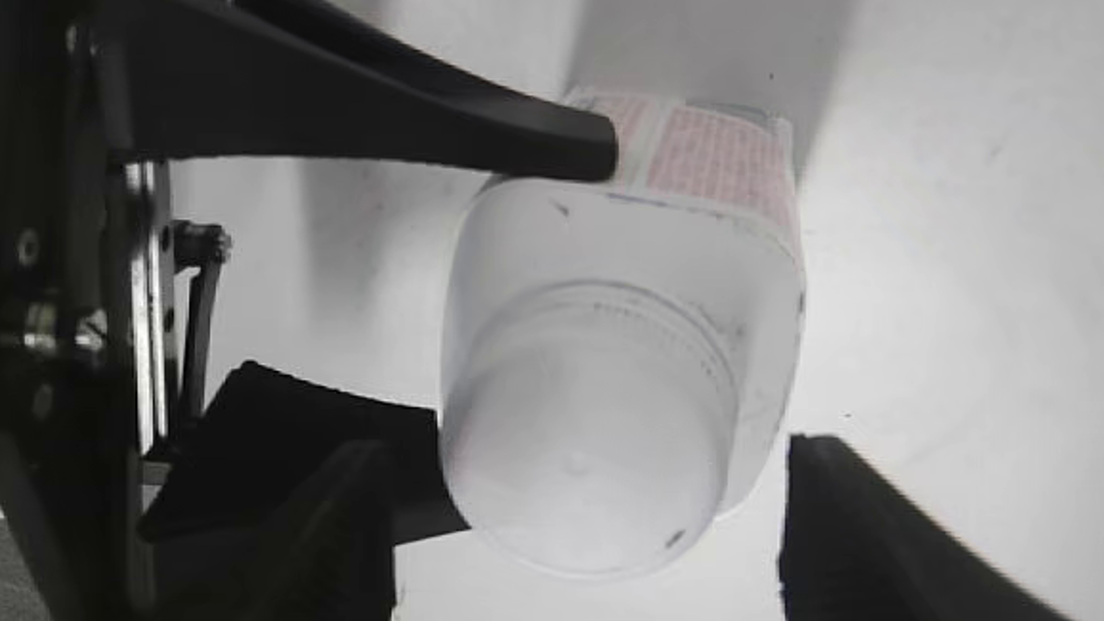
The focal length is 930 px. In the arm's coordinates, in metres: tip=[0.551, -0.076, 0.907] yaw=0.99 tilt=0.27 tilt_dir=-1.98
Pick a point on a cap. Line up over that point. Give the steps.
Cap: at (585, 465)
Where the gripper would land: (590, 507)
Gap right in the picture ≈ -0.002 m
Gap up in the picture ≈ 0.006 m
Picture right, in the arm's axes = (cos(yaw), sin(yaw)) = (cos(0.99), sin(0.99)) = (0.549, 0.836)
Picture up, in the arm's axes = (-sin(yaw), cos(yaw)) = (-0.836, 0.549)
Move = gap right × picture right + gap up × picture up = -0.002 × (0.549, 0.836) + 0.006 × (-0.836, 0.549) = (-0.006, 0.002) m
Target = tip + move = (0.551, -0.076) + (-0.006, 0.002) = (0.545, -0.074) m
Distance to move = √((-0.006)² + 0.002²) = 0.006 m
Already lined up (within 0.02 m)? 0.006 < 0.02, so yes
